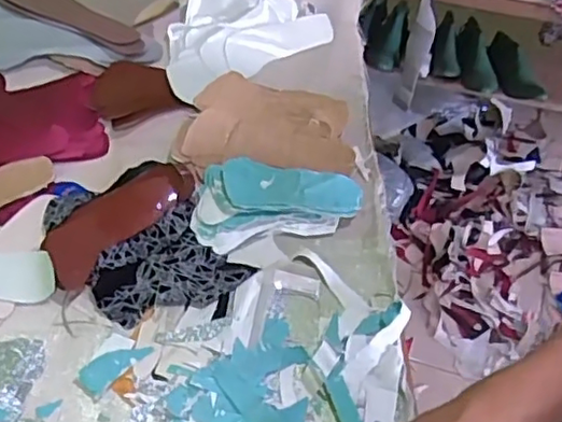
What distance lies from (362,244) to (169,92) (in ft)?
1.107

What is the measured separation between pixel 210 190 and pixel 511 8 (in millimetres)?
796

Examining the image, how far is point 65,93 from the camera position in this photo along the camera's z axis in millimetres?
912

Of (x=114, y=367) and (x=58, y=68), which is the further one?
(x=58, y=68)

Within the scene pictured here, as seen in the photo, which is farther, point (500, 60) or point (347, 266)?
point (500, 60)

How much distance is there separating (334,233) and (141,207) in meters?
0.236

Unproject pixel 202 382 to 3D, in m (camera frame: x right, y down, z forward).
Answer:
(-0.083, 0.182, 0.705)

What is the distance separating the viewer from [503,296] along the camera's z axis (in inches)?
63.09

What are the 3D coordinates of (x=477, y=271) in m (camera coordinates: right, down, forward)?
(0.481, 0.149, 1.633)

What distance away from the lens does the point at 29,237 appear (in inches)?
30.53

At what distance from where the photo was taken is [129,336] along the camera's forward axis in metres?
0.741

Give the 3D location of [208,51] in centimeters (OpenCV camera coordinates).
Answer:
(-10.4, -22.8, 95.4)

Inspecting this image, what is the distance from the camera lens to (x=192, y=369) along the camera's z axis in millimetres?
717

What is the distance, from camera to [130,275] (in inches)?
30.17

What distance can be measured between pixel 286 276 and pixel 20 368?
0.308 meters

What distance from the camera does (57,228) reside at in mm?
779

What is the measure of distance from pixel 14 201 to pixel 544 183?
1.383 m

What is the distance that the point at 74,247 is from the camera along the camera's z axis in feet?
2.544

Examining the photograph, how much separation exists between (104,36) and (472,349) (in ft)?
3.491

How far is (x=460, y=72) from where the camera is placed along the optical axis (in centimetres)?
162.8

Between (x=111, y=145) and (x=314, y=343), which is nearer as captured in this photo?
(x=314, y=343)

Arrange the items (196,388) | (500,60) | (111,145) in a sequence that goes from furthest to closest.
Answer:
1. (500,60)
2. (111,145)
3. (196,388)

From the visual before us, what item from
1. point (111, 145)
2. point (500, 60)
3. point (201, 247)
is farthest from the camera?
point (500, 60)
